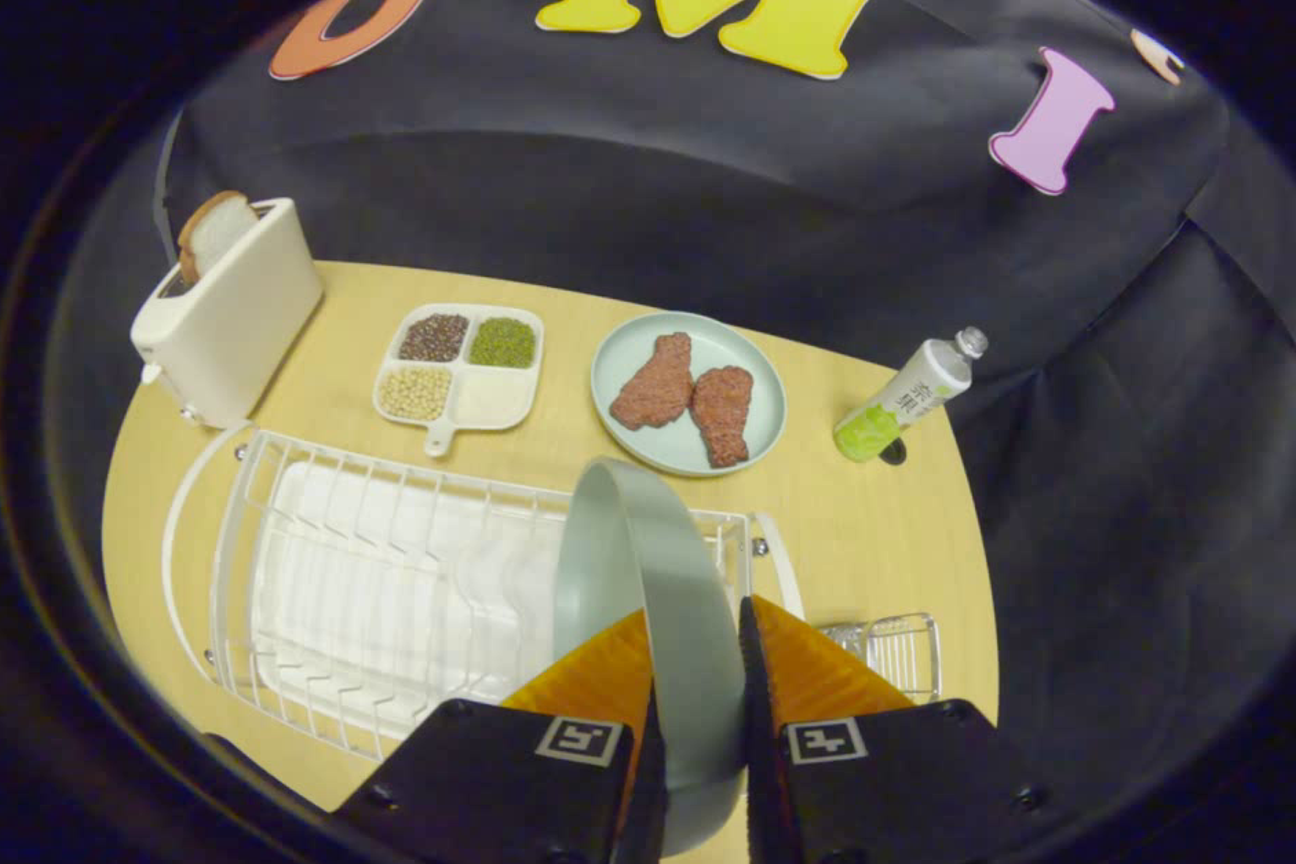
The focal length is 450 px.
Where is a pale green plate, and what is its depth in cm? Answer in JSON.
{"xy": [667, 448], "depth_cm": 43.3}
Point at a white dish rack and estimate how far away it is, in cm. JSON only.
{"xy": [379, 600], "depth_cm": 25.0}
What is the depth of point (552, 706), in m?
0.076
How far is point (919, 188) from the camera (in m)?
0.464
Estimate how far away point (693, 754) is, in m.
0.073
